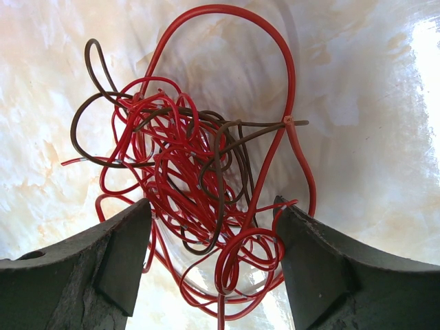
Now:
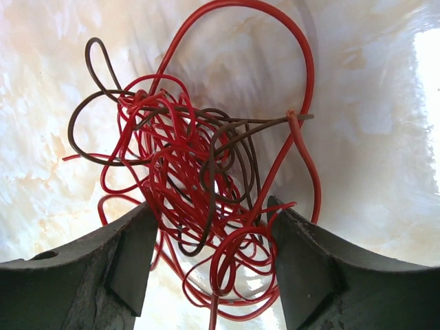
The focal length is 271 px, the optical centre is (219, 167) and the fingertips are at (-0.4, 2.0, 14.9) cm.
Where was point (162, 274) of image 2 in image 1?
[157, 274]
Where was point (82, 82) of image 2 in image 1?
[69, 89]
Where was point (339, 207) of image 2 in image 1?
[320, 199]
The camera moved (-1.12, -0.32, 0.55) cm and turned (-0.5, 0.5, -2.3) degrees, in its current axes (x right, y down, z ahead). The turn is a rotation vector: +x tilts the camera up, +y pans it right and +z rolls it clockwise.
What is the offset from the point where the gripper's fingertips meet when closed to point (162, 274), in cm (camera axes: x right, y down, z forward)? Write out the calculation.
Same point in image 1: (157, 274)
Lens distortion: small, but the shift is too small to rely on once the turn is undone
Depth by eye ≈ 22.1 cm
Right of the camera = (x - centre x) * depth / focal length = (162 - 219) * 22.1 / 271 = -4.6 cm
Down from the camera = (y - centre y) * depth / focal length = (274 - 167) * 22.1 / 271 = 8.7 cm
From the fingertips = (right, down, depth) - fingertips = (-4.6, 8.7, 22.1) - (-0.4, 2.0, 14.9) = (-4.2, 6.7, 7.2) cm
Between the fingers? no
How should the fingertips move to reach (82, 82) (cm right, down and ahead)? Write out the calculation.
Same point in image 1: (69, 89)
Lens distortion: small
Without the rotation = (69, 89) rotated by (0.5, -0.5, 2.3) degrees = (69, 80)
Parallax in x = 69 - 82 = -13 px
Pixels from centre = 69 - 219 = -150 px
Depth = (focal length * move right - pixels from centre * move ahead) / parallax = (271 * (-1.12) - (-150) * 0.55) / (-13) = (-303.52 - (-82.5)) / (-13) = -221.02 / (-13) = 17.0 cm
Right of the camera ≈ -8.7 cm
Down from the camera ≈ -5.4 cm
From the fingertips = (right, down, depth) - fingertips = (-8.7, -5.4, 17.0) - (-0.4, 2.0, 14.9) = (-8.3, -7.4, 2.1) cm
Between the fingers? no
